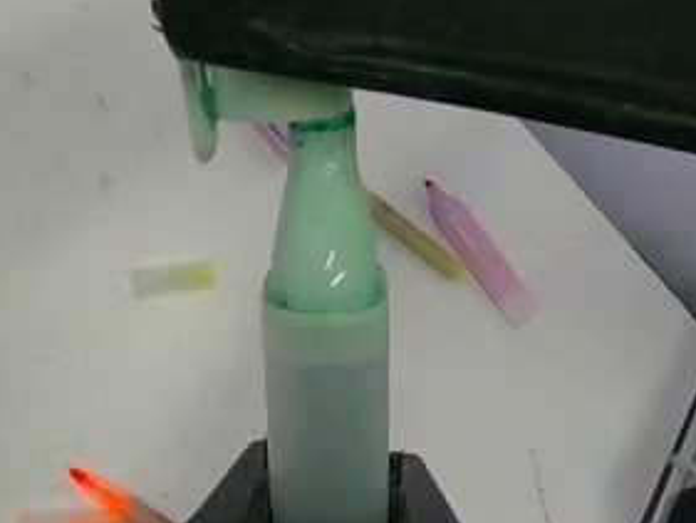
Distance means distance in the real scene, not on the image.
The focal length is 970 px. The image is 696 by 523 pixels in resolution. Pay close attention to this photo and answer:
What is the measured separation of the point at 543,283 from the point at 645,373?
9.5 centimetres

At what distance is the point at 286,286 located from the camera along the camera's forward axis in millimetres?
104

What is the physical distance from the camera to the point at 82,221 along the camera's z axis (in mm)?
449

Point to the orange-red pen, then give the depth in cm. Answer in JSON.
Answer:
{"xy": [110, 499], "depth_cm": 38.6}

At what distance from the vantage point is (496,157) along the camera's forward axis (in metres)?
0.65

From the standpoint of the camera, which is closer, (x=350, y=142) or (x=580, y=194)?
(x=350, y=142)

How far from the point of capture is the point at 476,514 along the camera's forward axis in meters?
0.49

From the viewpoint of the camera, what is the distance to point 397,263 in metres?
0.55

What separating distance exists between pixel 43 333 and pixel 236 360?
3.56 inches

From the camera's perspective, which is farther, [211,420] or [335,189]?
[211,420]

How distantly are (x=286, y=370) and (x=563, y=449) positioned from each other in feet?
1.56

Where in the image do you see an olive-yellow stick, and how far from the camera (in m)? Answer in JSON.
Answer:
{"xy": [414, 236], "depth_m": 0.560}

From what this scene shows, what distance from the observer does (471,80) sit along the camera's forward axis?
0.296ft

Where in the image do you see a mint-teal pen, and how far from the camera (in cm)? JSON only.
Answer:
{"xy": [328, 405], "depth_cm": 10.5}

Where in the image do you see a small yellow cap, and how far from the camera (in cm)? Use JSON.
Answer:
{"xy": [174, 278], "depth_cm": 46.1}

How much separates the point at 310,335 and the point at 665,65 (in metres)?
0.04

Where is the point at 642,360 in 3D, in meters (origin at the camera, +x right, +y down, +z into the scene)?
(0.196, 0.066, 0.636)

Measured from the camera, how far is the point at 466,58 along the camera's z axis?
0.09 meters

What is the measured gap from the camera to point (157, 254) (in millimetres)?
463

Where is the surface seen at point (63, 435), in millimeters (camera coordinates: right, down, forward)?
(-116, 71, 394)

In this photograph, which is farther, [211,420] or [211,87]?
[211,420]
